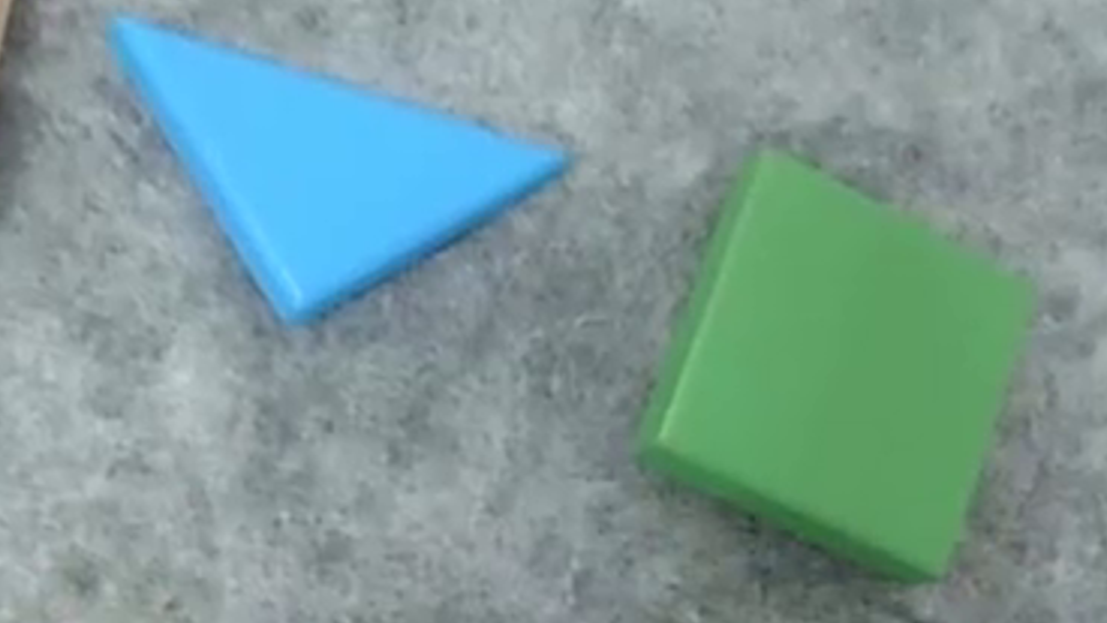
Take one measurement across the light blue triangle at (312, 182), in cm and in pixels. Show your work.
Actual span ≈ 2.4 cm
Endpoints: (274, 310), (342, 82)
Span in the image = √((342 - 274)² + (310 - 82)²) = 238 px
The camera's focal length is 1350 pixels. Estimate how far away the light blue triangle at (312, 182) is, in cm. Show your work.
Distance from the camera = focal length · actual span / span in the image = 1350 · 2.4 / 238 = 13.6 cm
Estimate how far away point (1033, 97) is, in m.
0.162
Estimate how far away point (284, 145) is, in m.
0.135
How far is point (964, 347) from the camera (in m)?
0.146
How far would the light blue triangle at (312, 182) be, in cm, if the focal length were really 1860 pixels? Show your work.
Distance from the camera = focal length · actual span / span in the image = 1860 · 2.4 / 238 = 18.8 cm
